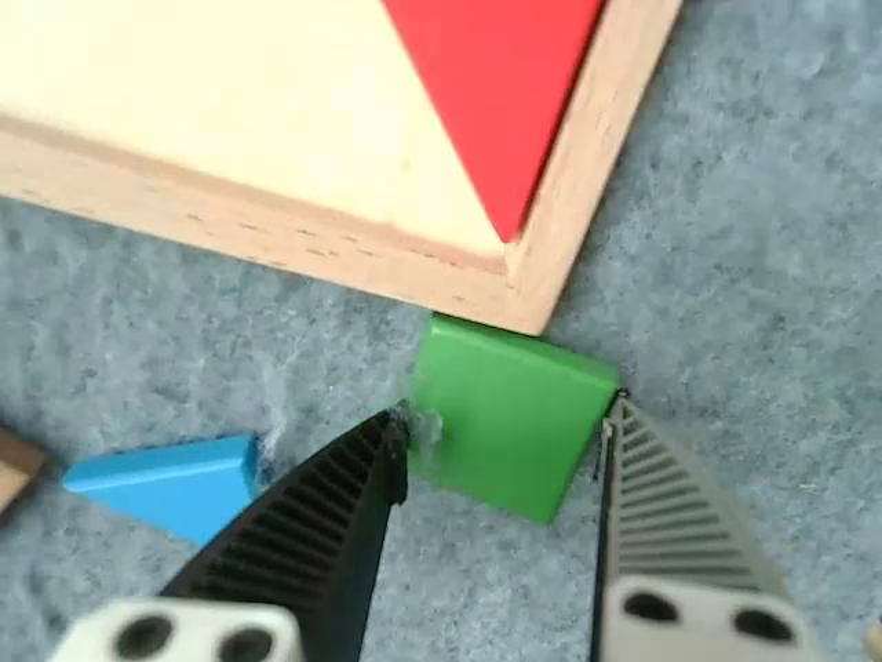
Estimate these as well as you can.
From this photo, how wide is the green square at 518,400? I need it in millimeters. Format: JSON

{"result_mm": 36}

Camera distance of the green square at 518,400? I need it in millimeters. Format: JSON

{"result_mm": 117}

What's nearer the camera in this picture, the light-blue triangle at 188,488 or the red triangle at 494,61? Format: JSON

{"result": "red triangle"}

